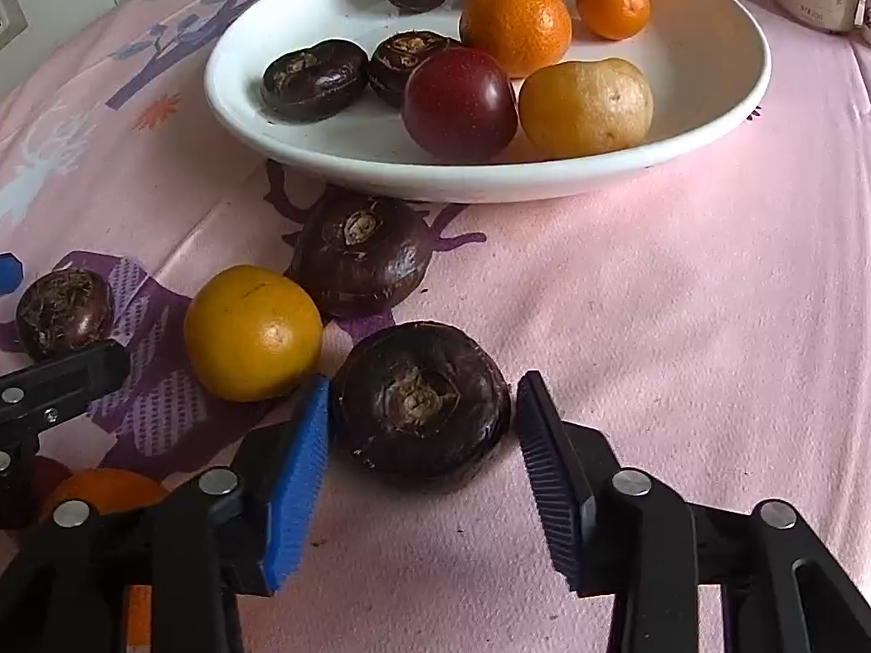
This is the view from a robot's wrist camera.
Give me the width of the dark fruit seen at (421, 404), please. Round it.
4 cm
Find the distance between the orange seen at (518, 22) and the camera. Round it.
18 cm
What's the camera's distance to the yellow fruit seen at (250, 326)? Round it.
12 cm
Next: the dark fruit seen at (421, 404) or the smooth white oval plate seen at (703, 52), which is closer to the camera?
the dark fruit
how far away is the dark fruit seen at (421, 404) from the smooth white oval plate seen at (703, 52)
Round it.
20 cm
